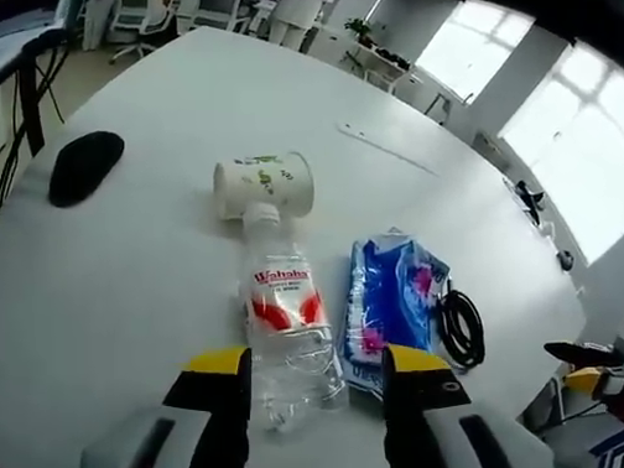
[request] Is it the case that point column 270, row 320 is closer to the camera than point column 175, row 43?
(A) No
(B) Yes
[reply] (B) Yes
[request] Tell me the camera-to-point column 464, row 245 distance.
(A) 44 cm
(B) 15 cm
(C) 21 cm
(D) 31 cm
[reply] (A) 44 cm
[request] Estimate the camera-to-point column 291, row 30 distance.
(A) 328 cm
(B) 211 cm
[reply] (B) 211 cm
